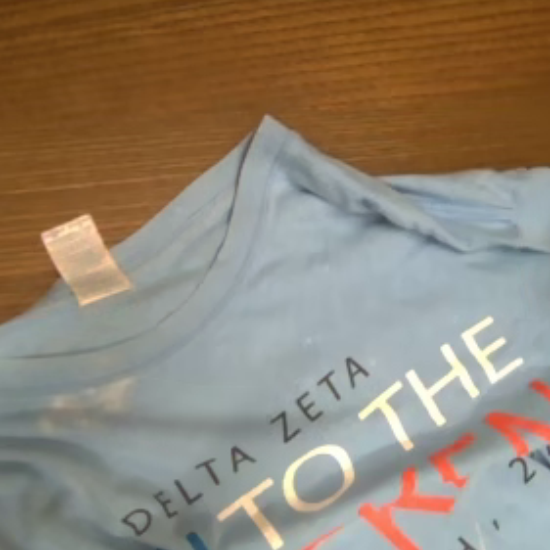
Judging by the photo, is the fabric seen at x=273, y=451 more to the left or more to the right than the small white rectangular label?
right
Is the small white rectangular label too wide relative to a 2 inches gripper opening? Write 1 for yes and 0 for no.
0
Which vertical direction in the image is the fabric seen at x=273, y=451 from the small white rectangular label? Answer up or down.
down
